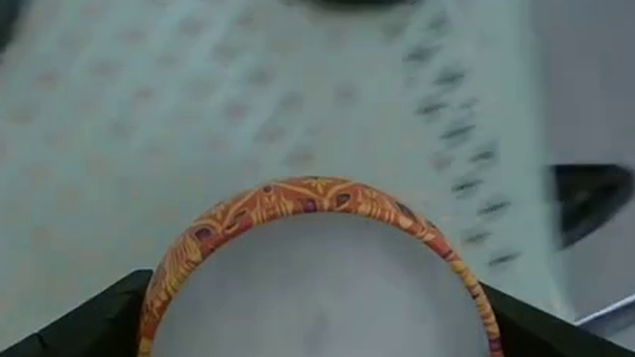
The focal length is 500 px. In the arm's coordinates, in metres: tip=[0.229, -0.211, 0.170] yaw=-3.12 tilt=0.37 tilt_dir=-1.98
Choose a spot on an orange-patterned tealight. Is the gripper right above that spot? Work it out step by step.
Orange-patterned tealight: at (315, 334)
Going straight down, the gripper lands at: (302, 293)
Gap right in the image: about -0.005 m (as if seen from straight overhead; perspective puts the point's pixel right of the landing spot)
Gap up in the image: about -0.002 m
Image right, in the arm's axes = (cos(yaw), sin(yaw)) = (cos(-3.12), sin(-3.12)) = (-1.000, -0.022)
Image up, in the arm's axes = (-sin(yaw), cos(yaw)) = (0.022, -1.000)
Move = gap right * image right + gap up * image up = -0.005 * (-1.000, -0.022) + (-0.002) * (0.022, -1.000) = (0.005, 0.002) m
Goal = tip + move = (0.229, -0.211) + (0.005, 0.002) = (0.234, -0.209) m
Length of the move = sqrt(0.005^2 + 0.002^2) = 0.005 m
Lined up (within 0.02 m)? 0.005 < 0.02, so yes
